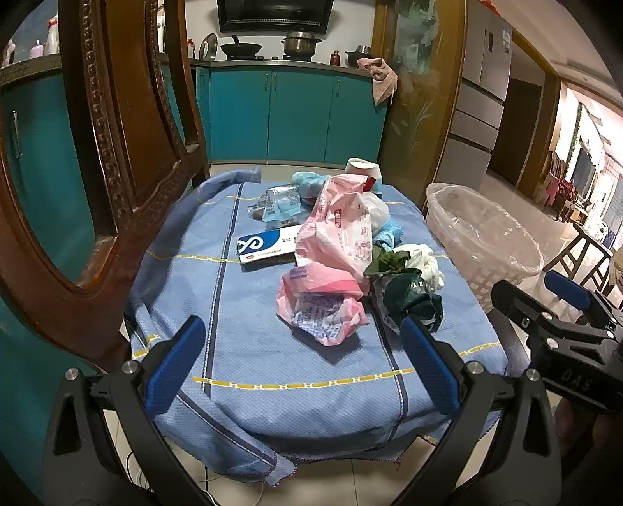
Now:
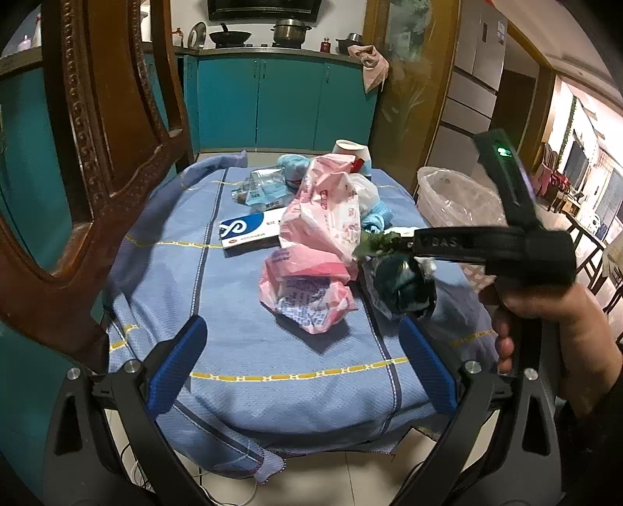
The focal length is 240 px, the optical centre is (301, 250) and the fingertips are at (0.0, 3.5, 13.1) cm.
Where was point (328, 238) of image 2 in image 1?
[341, 255]
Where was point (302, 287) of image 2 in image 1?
[318, 302]
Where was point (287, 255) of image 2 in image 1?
[305, 273]
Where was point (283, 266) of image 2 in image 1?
[300, 283]
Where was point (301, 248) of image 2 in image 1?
[318, 267]
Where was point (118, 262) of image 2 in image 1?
[140, 274]
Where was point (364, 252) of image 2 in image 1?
[375, 271]
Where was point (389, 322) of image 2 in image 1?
[398, 337]
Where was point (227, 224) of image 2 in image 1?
[244, 239]
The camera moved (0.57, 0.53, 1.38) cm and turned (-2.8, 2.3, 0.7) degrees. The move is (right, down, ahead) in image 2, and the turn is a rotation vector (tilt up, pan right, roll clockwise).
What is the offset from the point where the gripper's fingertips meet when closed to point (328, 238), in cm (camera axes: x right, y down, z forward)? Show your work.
Same point in image 1: (341, 255)
Lens distortion: small
Without the rotation = (341, 255) rotated by (2.8, -2.3, -0.7) degrees = (331, 243)
Shift in y = 243 − 238 = 5 px, too small to triangulate
Estimated depth ≈ 22.1 cm
Right of the camera = (x − centre x) × depth / focal length = (328 − 301) × 22.1 / 240 = 2.5 cm
Down from the camera = (y − centre y) × depth / focal length = (238 − 250) × 22.1 / 240 = -1.1 cm
Offset = (right, down, depth) − fingertips = (2.5, -1.1, 22.1) − (0.0, 3.5, 13.1) = (2.5, -4.6, 9.0) cm
Is that point where the fingertips would close? no
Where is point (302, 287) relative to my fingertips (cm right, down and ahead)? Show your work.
Same point in image 1: (318, 302)
Lens distortion: small
Without the rotation = (318, 302) rotated by (2.8, -2.3, -0.7) degrees = (309, 290)
Shift in x = 309 − 302 = 7 px, too small to triangulate
Estimated depth ≈ 18.8 cm
Right of the camera = (x − centre x) × depth / focal length = (302 − 301) × 18.8 / 240 = 0.1 cm
Down from the camera = (y − centre y) × depth / focal length = (287 − 250) × 18.8 / 240 = 2.9 cm
Offset = (right, down, depth) − fingertips = (0.1, 2.9, 18.8) − (0.0, 3.5, 13.1) = (0.1, -0.6, 5.7) cm
Is that point where the fingertips would close? no
